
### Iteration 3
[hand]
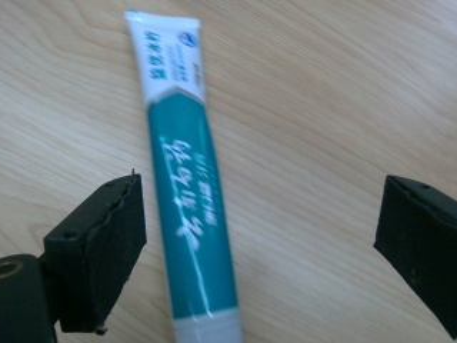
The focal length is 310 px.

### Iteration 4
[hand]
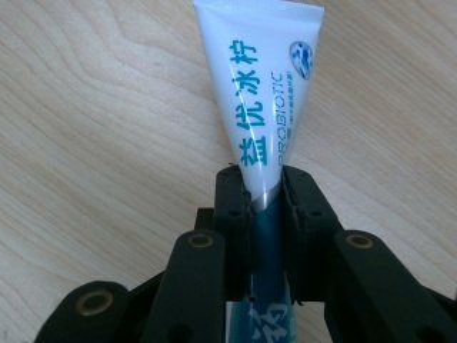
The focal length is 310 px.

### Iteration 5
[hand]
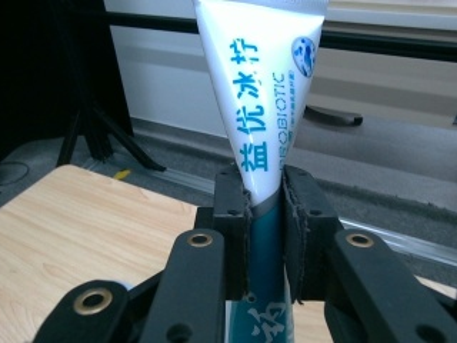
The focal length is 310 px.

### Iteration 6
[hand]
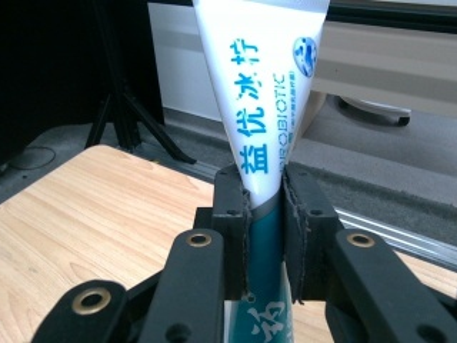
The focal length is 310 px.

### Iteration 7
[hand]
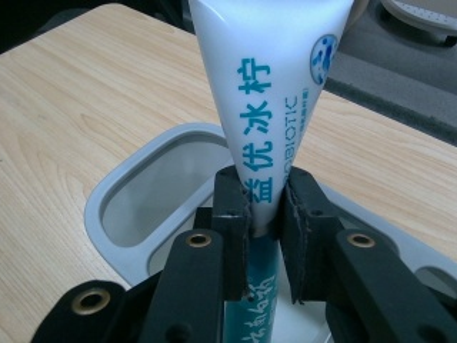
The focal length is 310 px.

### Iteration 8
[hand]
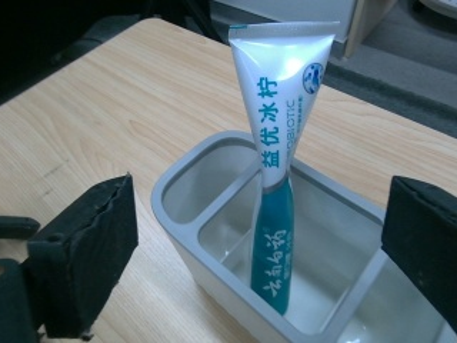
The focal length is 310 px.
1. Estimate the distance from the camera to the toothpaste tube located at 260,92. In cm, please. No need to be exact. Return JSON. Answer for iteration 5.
{"result_cm": 9}
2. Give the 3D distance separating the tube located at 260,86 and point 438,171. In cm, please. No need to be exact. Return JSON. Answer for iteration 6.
{"result_cm": 155}
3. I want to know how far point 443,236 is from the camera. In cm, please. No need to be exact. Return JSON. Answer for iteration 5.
{"result_cm": 117}
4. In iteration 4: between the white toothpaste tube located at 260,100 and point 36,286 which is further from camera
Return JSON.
{"result": "point 36,286"}
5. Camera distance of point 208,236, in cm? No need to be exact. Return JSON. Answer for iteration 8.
{"result_cm": 16}
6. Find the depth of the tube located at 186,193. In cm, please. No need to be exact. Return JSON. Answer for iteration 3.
{"result_cm": 15}
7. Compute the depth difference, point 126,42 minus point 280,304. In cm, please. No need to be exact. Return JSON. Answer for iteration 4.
{"result_cm": 6}
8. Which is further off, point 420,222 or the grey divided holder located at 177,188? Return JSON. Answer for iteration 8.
{"result": "grey divided holder located at 177,188"}
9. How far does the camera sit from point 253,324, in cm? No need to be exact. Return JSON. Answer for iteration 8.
{"result_cm": 17}
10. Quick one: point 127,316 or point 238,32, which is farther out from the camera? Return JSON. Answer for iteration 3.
{"result": "point 238,32"}
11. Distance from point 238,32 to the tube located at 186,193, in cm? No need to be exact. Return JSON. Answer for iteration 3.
{"result_cm": 13}
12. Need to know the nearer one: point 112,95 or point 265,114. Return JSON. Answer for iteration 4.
{"result": "point 265,114"}
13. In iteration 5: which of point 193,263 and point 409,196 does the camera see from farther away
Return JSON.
{"result": "point 409,196"}
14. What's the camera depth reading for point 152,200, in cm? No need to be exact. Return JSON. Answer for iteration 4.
{"result_cm": 14}
